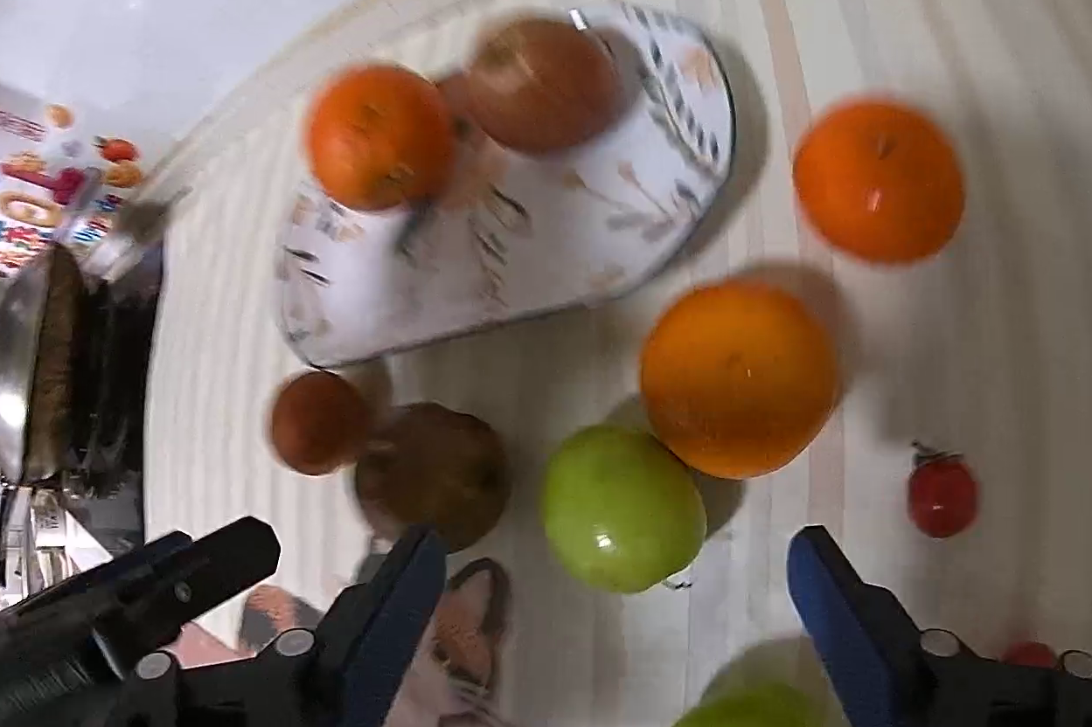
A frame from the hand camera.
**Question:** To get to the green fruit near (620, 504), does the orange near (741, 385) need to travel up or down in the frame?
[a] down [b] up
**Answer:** [a] down

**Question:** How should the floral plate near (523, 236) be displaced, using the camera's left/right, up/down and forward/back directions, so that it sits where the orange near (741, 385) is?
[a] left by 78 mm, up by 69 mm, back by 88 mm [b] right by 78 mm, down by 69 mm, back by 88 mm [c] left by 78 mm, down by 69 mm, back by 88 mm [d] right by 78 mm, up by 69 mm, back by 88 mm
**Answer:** [b] right by 78 mm, down by 69 mm, back by 88 mm

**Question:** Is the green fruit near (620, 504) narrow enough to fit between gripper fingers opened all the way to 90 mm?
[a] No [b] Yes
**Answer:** [b] Yes

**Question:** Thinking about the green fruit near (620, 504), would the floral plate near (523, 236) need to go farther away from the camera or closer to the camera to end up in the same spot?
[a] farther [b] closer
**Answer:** [b] closer

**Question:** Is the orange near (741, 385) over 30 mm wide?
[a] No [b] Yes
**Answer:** [b] Yes

